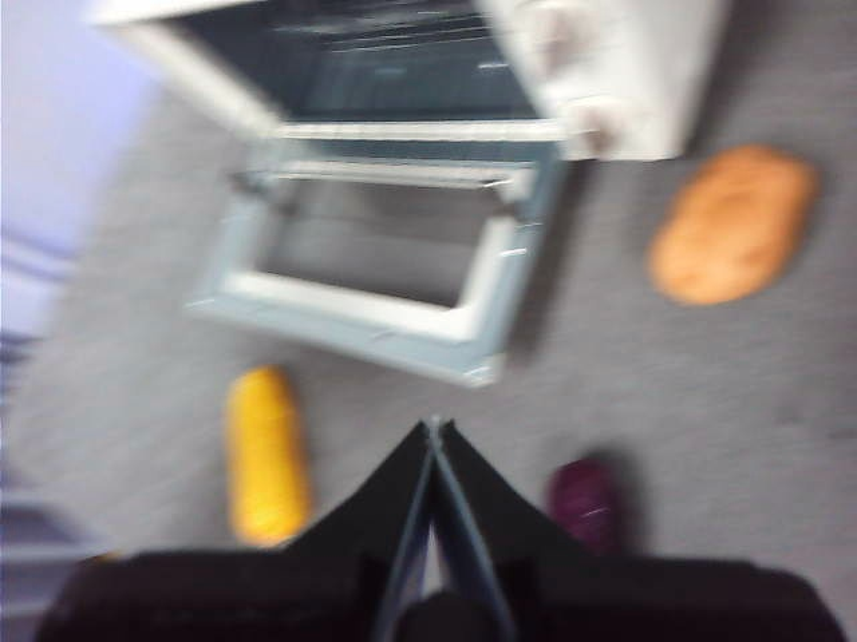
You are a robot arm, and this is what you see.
### left or right of the gripper, the potato?
Right.

### How far forward along the gripper's axis does the potato sit relative to the gripper's fingertips in cm? Roughly is fine.
19 cm.

